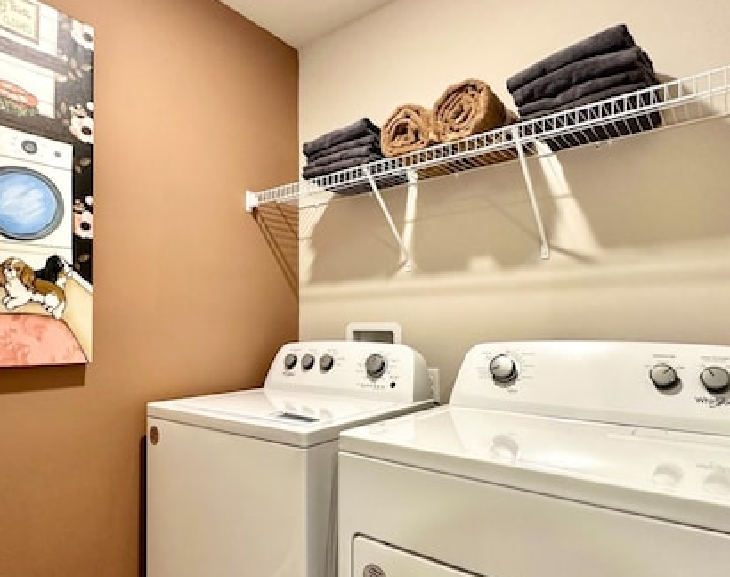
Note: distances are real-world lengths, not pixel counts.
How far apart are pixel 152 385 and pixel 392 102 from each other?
1.42 metres

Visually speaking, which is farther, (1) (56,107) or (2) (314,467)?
(1) (56,107)

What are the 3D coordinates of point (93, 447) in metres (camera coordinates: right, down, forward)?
(-0.84, 0.49, 1.39)

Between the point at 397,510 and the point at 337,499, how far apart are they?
220 mm

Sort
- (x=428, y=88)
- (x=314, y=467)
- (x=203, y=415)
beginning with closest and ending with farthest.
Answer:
(x=314, y=467) < (x=203, y=415) < (x=428, y=88)

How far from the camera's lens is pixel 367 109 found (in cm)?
209

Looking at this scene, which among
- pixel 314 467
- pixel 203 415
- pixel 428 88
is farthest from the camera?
pixel 428 88

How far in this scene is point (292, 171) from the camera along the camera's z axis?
228 centimetres

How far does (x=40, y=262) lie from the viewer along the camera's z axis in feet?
4.21

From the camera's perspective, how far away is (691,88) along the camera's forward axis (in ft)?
4.85

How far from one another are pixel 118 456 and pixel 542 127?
63.6 inches

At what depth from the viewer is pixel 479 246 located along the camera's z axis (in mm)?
1775

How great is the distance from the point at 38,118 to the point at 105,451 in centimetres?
100

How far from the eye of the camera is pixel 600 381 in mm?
1260

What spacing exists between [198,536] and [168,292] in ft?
2.68

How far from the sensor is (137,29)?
1651mm

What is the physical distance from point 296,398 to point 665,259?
1.17m

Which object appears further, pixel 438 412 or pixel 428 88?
pixel 428 88

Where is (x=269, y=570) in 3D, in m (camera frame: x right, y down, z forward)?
(-0.23, 0.68, 1.11)

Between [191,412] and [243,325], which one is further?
[243,325]

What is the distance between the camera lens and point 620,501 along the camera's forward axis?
0.74m

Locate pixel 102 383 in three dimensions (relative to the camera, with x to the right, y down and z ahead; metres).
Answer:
(-0.83, 0.30, 1.43)

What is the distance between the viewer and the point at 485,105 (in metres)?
1.51
